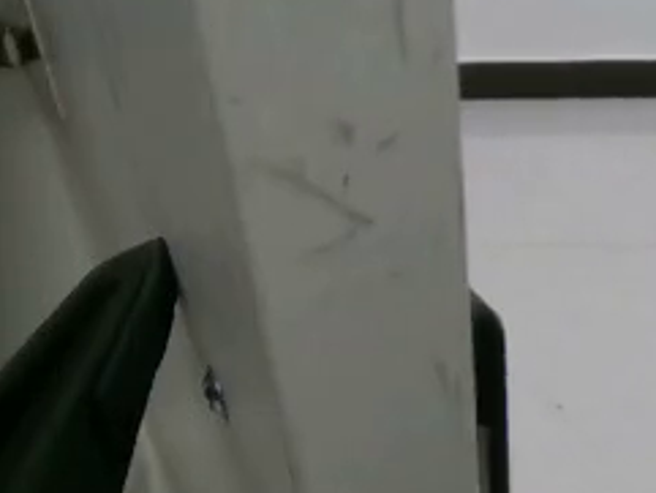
Measured from the camera, the surface at (567, 211) is 1.3 m away.
Between the surface at (643, 36) and the surface at (646, 317), the one closer to the camera is the surface at (646, 317).
Measured from the camera, the farther of the surface at (545, 34) and the surface at (651, 303) is the surface at (545, 34).
The real-world distance between the surface at (567, 211) and the surface at (643, 72) is approximately 0.5 m.
Going straight from the surface at (646, 317) to the surface at (643, 36) covers 0.8 m.
In camera coordinates, the surface at (643, 72) has a depth of 1.7 m.
